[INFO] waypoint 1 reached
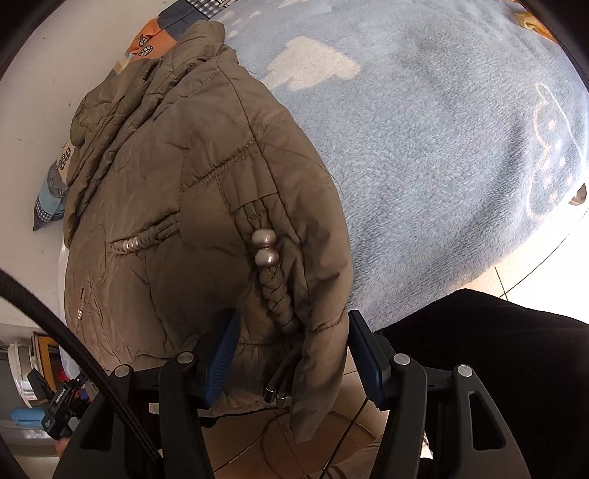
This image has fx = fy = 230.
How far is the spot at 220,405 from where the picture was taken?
About 11.9 centimetres
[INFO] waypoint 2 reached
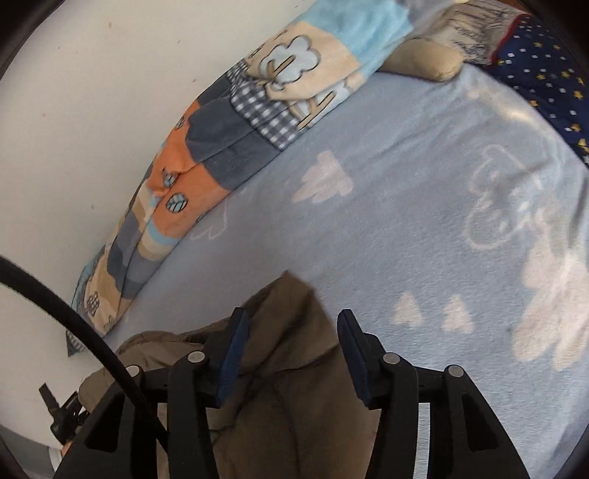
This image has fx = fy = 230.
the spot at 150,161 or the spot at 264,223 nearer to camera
The spot at 264,223
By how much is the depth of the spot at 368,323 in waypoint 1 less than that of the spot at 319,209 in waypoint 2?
15.0 centimetres
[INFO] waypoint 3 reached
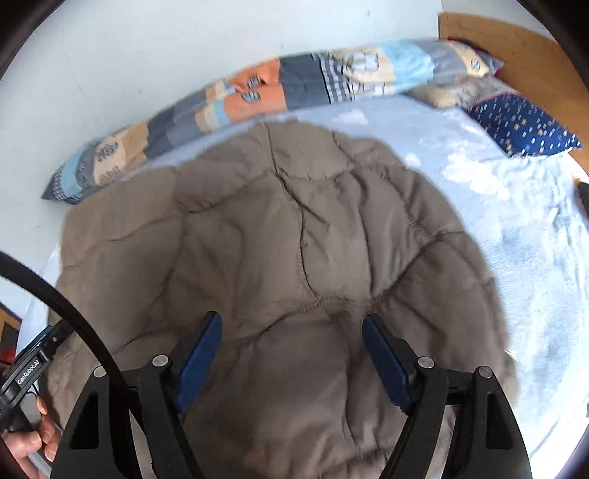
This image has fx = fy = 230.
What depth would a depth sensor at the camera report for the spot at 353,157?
About 17.5 centimetres
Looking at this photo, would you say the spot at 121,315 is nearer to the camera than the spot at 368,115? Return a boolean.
True
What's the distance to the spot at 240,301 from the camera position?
About 12.0 centimetres
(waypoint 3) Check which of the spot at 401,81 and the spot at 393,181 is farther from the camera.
The spot at 401,81
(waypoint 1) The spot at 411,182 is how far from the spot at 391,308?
About 7.7 centimetres
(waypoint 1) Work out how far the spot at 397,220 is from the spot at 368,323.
About 6.7 centimetres
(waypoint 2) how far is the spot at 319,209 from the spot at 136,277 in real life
About 52.2 centimetres
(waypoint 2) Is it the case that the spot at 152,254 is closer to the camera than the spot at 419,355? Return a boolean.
False
